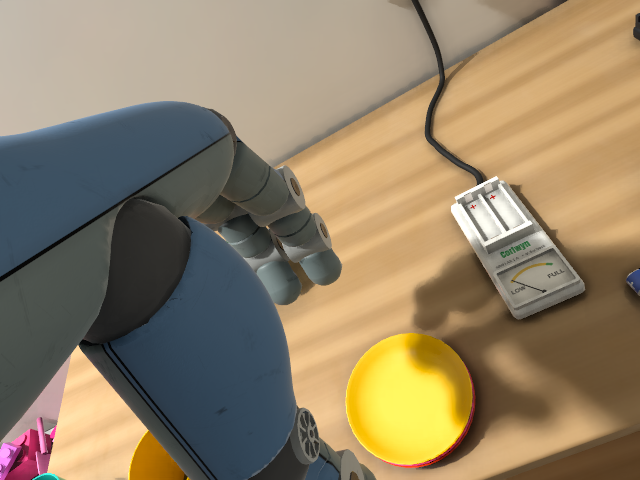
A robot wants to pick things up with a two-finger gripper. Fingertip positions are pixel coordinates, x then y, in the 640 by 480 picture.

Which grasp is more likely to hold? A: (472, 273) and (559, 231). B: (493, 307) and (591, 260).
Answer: A

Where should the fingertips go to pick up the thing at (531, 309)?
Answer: [[466, 265], [555, 223]]

